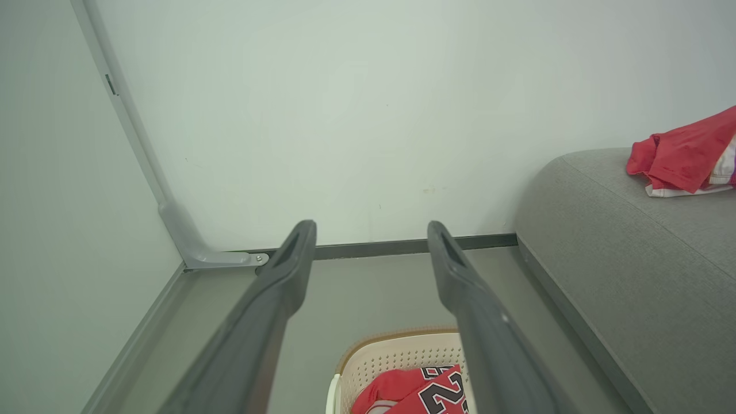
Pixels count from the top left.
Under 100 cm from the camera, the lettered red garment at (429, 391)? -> Yes
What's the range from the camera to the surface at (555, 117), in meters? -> 0.638
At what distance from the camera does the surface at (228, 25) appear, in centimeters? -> 48.8
